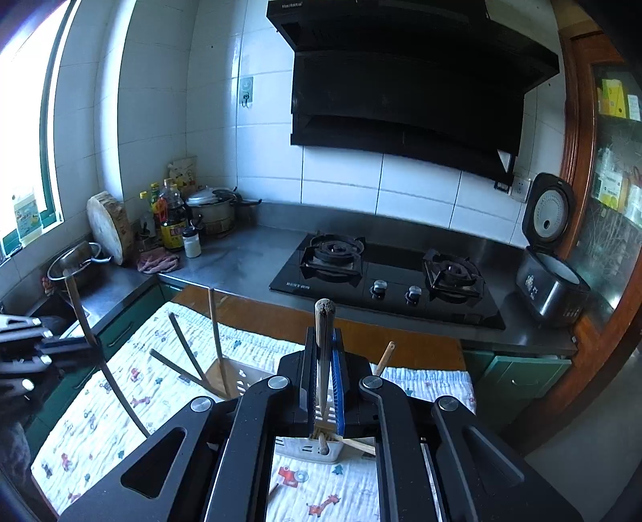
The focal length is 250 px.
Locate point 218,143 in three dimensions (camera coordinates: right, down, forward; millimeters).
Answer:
(-492, -627, 1008)

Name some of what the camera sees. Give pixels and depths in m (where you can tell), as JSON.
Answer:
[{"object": "patterned cloth", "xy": [100, 422]}, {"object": "white holder", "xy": [309, 448], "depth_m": 0.272}, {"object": "upright chopstick", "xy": [323, 333], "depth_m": 0.108}]

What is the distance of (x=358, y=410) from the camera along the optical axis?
73 mm

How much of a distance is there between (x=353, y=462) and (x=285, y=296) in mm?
481

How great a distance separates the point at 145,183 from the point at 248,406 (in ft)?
3.91

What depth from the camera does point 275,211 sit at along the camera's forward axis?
43.16 inches

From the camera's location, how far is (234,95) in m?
0.87

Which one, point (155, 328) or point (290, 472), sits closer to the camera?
point (290, 472)

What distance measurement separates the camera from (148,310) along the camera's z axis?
2.419 ft

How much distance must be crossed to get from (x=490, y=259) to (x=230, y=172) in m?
1.29

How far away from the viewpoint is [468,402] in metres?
0.39

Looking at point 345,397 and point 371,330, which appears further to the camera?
point 371,330

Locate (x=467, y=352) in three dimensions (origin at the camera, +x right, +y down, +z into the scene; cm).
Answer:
(41.9, 22.5, 58.7)

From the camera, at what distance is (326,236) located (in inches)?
36.71

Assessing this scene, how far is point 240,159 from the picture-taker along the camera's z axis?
40.50 inches

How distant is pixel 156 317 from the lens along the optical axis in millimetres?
549

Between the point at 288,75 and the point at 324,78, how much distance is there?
0.21 meters

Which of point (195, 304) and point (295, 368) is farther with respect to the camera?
point (195, 304)
